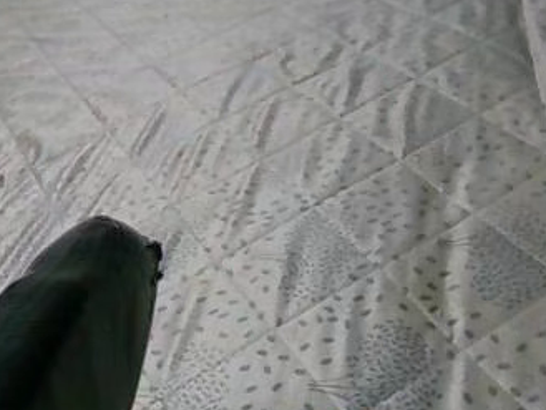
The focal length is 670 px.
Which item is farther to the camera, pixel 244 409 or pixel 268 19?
pixel 268 19

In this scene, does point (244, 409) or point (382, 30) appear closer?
point (244, 409)

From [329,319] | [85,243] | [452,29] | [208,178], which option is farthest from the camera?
[452,29]

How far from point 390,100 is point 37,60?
0.570m

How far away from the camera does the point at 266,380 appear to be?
493 millimetres

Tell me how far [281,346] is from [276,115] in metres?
0.308

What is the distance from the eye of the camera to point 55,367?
0.224 ft

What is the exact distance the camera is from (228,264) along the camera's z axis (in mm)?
593

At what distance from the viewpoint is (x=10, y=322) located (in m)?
0.072

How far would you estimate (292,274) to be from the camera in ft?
1.850

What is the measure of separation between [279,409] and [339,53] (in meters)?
0.470

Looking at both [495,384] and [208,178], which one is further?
[208,178]

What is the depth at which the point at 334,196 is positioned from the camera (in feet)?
2.042

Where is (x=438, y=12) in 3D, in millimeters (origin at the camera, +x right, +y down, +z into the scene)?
(203, -234, 814)

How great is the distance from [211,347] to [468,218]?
23.7cm

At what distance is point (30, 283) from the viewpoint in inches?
3.12

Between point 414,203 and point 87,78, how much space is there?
53.5 centimetres

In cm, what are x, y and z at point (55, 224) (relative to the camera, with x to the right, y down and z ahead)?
(-21.9, 2.1, 70.6)

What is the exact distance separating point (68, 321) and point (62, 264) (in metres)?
0.012

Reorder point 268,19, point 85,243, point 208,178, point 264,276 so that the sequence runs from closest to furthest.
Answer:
1. point 85,243
2. point 264,276
3. point 208,178
4. point 268,19

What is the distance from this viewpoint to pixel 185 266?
0.606 m

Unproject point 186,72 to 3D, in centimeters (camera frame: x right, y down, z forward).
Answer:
(-10.7, -16.7, 86.9)

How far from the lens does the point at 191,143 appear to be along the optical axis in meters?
0.749
